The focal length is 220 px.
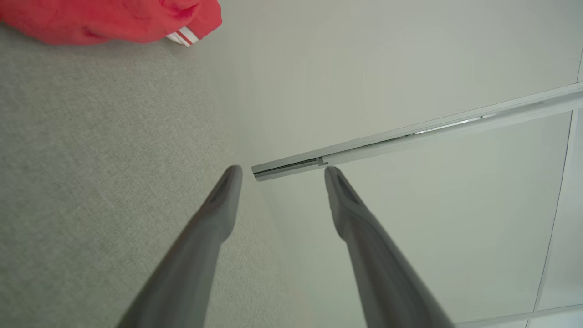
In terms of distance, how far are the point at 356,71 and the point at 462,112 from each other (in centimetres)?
34.6

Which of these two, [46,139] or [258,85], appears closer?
[46,139]

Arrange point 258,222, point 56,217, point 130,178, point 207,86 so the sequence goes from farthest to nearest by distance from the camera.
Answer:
1. point 258,222
2. point 207,86
3. point 130,178
4. point 56,217

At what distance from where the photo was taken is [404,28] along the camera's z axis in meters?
0.573

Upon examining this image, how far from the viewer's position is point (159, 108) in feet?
0.751

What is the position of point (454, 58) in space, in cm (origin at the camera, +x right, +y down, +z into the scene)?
(44.9, -27.3, 59.3)

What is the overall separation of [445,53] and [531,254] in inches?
32.48

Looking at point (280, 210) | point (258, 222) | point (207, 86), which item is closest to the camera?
point (207, 86)

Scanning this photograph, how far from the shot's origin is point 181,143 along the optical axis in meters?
0.249

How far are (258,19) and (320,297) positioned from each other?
3.829ft

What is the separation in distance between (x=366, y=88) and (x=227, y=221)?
0.654m

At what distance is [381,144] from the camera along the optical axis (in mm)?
714

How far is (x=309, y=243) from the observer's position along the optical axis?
921mm

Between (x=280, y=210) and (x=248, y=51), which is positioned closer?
(x=248, y=51)

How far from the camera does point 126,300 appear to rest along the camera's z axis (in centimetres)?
15.1

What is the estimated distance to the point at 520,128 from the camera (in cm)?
60.2

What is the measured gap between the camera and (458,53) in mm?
586

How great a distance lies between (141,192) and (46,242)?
7.0 centimetres

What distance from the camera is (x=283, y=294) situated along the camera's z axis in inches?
17.03

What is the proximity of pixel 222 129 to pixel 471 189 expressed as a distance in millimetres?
800

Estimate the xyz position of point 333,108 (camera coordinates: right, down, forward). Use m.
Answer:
(0.129, -0.150, 0.673)

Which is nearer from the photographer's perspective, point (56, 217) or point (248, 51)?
point (56, 217)

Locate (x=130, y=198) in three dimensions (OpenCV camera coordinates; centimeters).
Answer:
(-12.7, 3.3, 17.3)
